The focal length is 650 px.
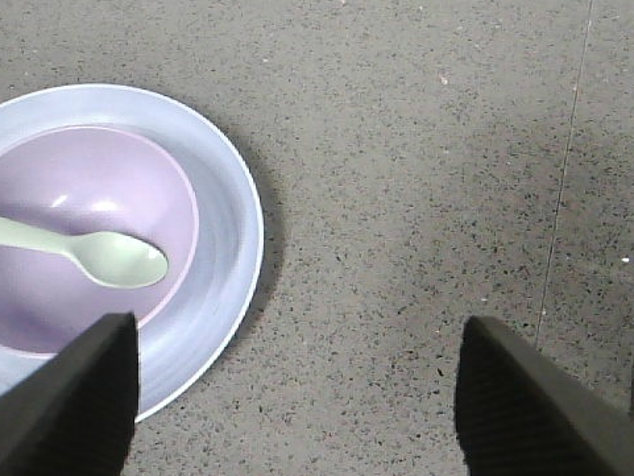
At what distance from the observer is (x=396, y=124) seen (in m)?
0.446

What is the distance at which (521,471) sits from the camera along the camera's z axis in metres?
0.094

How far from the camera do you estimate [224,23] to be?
1.592 ft

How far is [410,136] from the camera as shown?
441mm

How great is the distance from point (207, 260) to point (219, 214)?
3.0cm

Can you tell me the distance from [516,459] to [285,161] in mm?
347

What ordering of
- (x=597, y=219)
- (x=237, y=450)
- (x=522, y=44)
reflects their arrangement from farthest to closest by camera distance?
(x=522, y=44) > (x=597, y=219) > (x=237, y=450)

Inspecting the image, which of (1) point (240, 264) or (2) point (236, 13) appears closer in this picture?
(1) point (240, 264)

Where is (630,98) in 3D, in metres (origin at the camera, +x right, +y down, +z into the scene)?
(0.219, -0.098, 0.459)

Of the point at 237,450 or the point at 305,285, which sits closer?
the point at 237,450

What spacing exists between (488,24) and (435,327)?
0.246 meters

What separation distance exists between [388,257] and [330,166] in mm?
74

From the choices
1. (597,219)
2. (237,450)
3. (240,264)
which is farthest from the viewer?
(597,219)

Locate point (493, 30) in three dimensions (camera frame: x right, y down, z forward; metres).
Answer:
(0.132, -0.155, 0.486)

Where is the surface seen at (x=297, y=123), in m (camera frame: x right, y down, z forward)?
(-0.014, -0.079, 0.445)

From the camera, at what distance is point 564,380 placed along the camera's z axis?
0.315ft

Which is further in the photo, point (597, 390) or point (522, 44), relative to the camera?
point (522, 44)

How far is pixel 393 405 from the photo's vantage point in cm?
36.2

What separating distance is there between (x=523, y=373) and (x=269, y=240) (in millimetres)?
314

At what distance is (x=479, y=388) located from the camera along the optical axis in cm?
11.0

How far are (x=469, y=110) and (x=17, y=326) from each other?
12.36 inches

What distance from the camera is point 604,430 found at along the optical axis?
0.082 metres

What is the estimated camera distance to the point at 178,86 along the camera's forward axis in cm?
45.7
